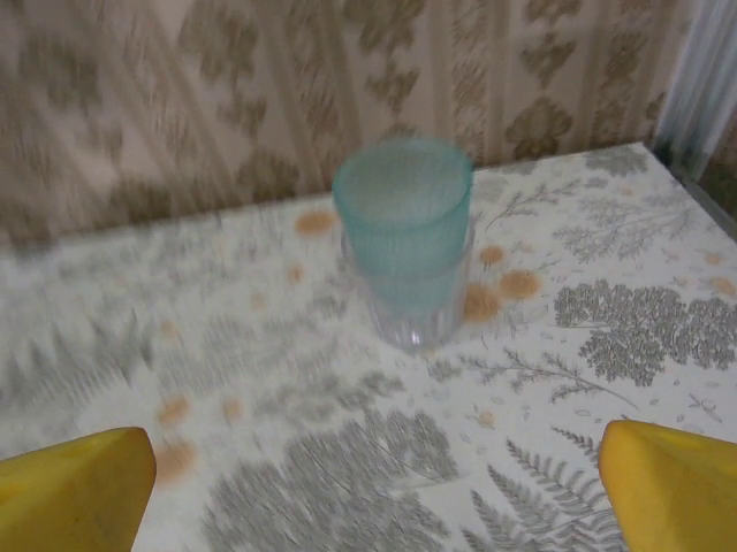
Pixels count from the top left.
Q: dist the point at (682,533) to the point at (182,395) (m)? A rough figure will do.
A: That's roughly 0.33 meters.
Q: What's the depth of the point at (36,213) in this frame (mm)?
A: It's 473 millimeters away.
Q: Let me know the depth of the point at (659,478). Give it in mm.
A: Approximately 76 millimeters.
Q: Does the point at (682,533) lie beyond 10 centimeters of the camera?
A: nope
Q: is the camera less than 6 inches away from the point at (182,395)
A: nope
